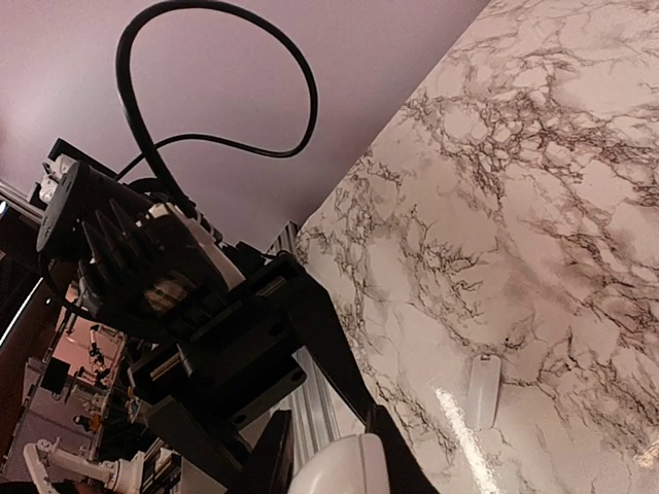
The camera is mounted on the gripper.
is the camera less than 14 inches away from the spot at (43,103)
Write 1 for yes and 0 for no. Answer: 0
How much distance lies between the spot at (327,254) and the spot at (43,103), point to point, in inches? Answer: Straight line: 26.3 inches.
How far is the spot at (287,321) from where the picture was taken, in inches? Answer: 6.0 inches.
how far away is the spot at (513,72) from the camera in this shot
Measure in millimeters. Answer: 400 millimeters.
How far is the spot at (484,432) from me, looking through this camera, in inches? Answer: Somewhere near 9.1 inches.
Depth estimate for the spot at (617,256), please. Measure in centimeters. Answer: Maybe 20.5 centimeters.
